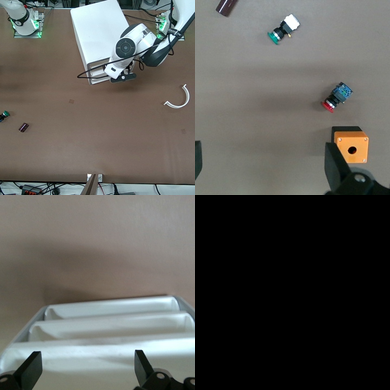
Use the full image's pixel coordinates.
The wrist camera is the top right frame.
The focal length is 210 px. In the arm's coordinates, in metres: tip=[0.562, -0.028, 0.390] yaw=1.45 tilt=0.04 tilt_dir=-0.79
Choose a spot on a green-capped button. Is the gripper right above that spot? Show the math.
Green-capped button: at (283, 30)
Spot straight below the gripper: (277, 70)
Offset right in the picture ≈ 0.016 m
Offset up in the picture ≈ 0.104 m
Picture right, in the arm's axes = (cos(yaw), sin(yaw)) = (cos(1.45), sin(1.45)) = (0.121, 0.993)
Picture up, in the arm's axes = (-sin(yaw), cos(yaw)) = (-0.993, 0.121)
Move = offset right · picture right + offset up · picture up = 0.016 · (0.121, 0.993) + 0.104 · (-0.993, 0.121) = (-0.101, 0.028) m
New position = tip + move = (0.562, -0.028) + (-0.101, 0.028) = (0.461, 0.000) m
Length of the move = √((-0.101)² + 0.028²) = 0.105 m
Lined up (within 0.02 m)? 0.105 ≥ 0.02, so no
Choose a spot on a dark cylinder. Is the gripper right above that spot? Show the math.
Dark cylinder: at (226, 4)
Spot straight below the gripper: (277, 70)
Offset right in the picture ≈ -0.120 m
Offset up in the picture ≈ 0.167 m
Picture right, in the arm's axes = (cos(yaw), sin(yaw)) = (cos(1.45), sin(1.45)) = (0.121, 0.993)
Picture up, in the arm's axes = (-sin(yaw), cos(yaw)) = (-0.993, 0.121)
Move = offset right · picture right + offset up · picture up = -0.120 · (0.121, 0.993) + 0.167 · (-0.993, 0.121) = (-0.180, -0.099) m
New position = tip + move = (0.562, -0.028) + (-0.180, -0.099) = (0.382, -0.127) m
Length of the move = √((-0.180)² + (-0.099)²) = 0.205 m
Lined up (within 0.02 m)? 0.205 ≥ 0.02, so no
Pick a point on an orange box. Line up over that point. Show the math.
Orange box: at (351, 144)
Spot straight below the gripper: (277, 70)
Offset right in the picture ≈ 0.183 m
Offset up in the picture ≈ -0.177 m
Picture right, in the arm's axes = (cos(yaw), sin(yaw)) = (cos(1.45), sin(1.45)) = (0.121, 0.993)
Picture up, in the arm's axes = (-sin(yaw), cos(yaw)) = (-0.993, 0.121)
Move = offset right · picture right + offset up · picture up = 0.183 · (0.121, 0.993) + (-0.177) · (-0.993, 0.121) = (0.198, 0.160) m
New position = tip + move = (0.562, -0.028) + (0.198, 0.160) = (0.760, 0.132) m
Length of the move = √(0.198² + 0.160²) = 0.255 m
Already lined up (within 0.02 m)? 0.255 ≥ 0.02, so no
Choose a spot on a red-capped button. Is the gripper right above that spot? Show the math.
Red-capped button: at (336, 96)
Spot straight below the gripper: (277, 70)
Offset right in the picture ≈ 0.150 m
Offset up in the picture ≈ -0.064 m
Picture right, in the arm's axes = (cos(yaw), sin(yaw)) = (cos(1.45), sin(1.45)) = (0.121, 0.993)
Picture up, in the arm's axes = (-sin(yaw), cos(yaw)) = (-0.993, 0.121)
Move = offset right · picture right + offset up · picture up = 0.150 · (0.121, 0.993) + (-0.064) · (-0.993, 0.121) = (0.082, 0.141) m
New position = tip + move = (0.562, -0.028) + (0.082, 0.141) = (0.644, 0.113) m
Length of the move = √(0.082² + 0.141²) = 0.163 m
Lined up (within 0.02 m)? 0.163 ≥ 0.02, so no
